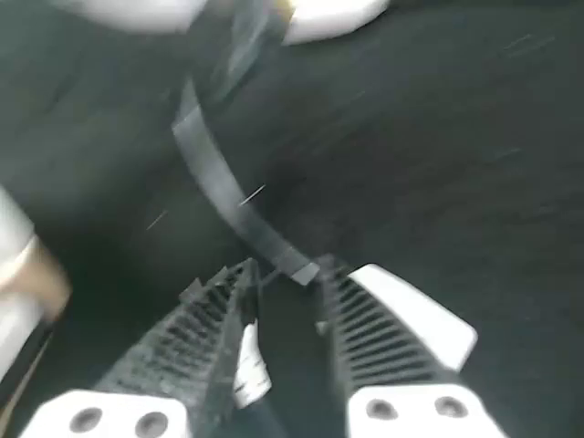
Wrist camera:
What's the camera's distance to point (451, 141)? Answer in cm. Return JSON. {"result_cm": 20.5}
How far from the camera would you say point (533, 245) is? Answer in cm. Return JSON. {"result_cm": 18.7}
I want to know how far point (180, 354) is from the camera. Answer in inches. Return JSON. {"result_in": 3.5}
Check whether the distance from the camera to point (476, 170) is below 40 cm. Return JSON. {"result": true}
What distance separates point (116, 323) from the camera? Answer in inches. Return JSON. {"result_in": 6.8}
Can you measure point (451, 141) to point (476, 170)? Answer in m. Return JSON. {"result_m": 0.018}
